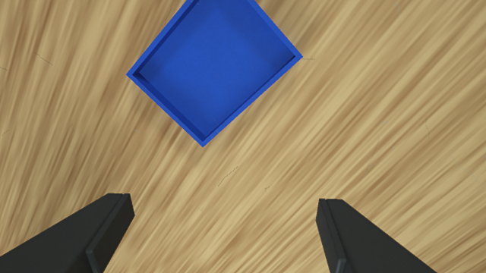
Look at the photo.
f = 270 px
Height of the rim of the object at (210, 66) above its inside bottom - 0.8 centimeters
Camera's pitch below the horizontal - 67 deg
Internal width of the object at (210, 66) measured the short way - 5.3 centimeters
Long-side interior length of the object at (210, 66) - 7.0 centimeters
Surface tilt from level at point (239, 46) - 0 deg
